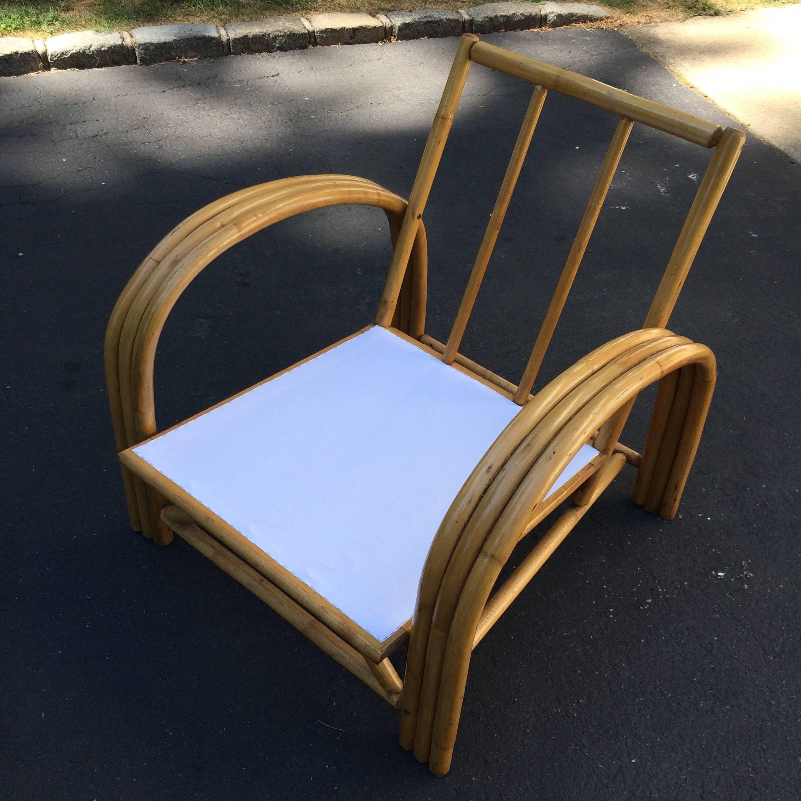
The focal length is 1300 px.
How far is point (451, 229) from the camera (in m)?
3.24
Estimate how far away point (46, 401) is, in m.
2.65
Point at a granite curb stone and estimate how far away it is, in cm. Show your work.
Position in the image: (176, 42)
Endpoints: (135, 44), (222, 41)
Size in pixels = √((222 - 135)² + (44 - 41)²) = 87 px
Physical size ≈ 26.1 cm
Distance from the camera = focal length · physical size / size in pixels = 1300 · 26.1 / 87 = 390.0 cm
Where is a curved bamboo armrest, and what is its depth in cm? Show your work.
Position in the image: (522, 498)
Endpoints: (400, 742), (673, 335)
Size in pixels = √((673 - 400)² + (742 - 335)²) = 490 px
Physical size ≈ 67.5 cm
Distance from the camera = focal length · physical size / size in pixels = 1300 · 67.5 / 490 = 179.1 cm
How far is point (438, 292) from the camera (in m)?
3.03
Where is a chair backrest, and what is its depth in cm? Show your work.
Position in the image: (596, 198)
Endpoints: (398, 236), (744, 134)
Size in pixels = √((744 - 398)² + (236 - 134)²) = 361 px
Physical size ≈ 60.6 cm
Distance from the camera = focal length · physical size / size in pixels = 1300 · 60.6 / 361 = 218.2 cm
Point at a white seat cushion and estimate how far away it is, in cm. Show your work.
Position in the image: (343, 468)
Endpoints: (186, 490), (593, 449)
Size in pixels = √((593 - 186)² + (490 - 449)²) = 409 px
Physical size ≈ 65.2 cm
Distance from the camera = focal length · physical size / size in pixels = 1300 · 65.2 / 409 = 207.2 cm
